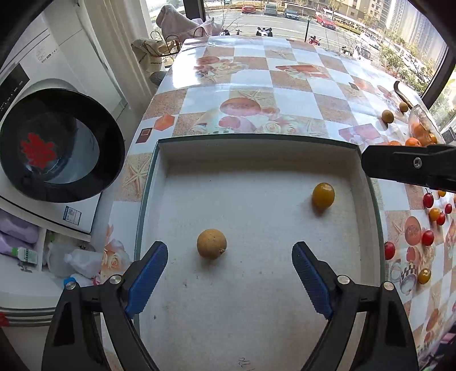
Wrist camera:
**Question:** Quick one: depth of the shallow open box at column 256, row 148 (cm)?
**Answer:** 16.6cm

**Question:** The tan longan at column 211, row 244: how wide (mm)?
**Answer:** 24mm

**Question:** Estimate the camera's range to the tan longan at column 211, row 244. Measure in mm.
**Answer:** 127mm

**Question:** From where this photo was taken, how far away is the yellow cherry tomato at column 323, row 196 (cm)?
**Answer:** 14.3cm

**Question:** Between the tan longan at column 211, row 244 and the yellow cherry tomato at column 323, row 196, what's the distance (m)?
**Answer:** 0.105m

